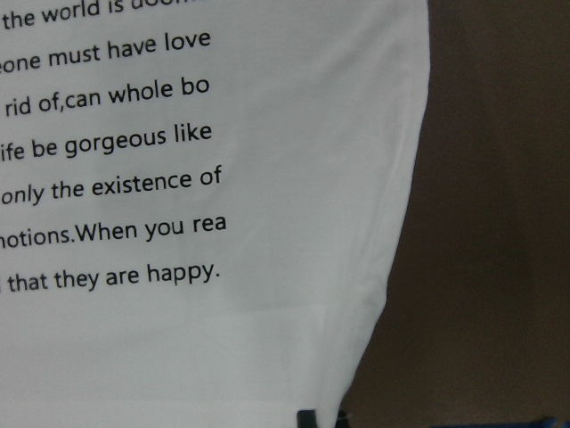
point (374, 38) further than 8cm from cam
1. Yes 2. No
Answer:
1
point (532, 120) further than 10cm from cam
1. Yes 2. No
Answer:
1
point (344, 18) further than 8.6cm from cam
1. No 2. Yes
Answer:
2
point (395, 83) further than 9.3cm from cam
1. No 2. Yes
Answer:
2
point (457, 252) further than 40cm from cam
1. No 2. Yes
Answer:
1
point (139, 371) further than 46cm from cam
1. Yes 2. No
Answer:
2
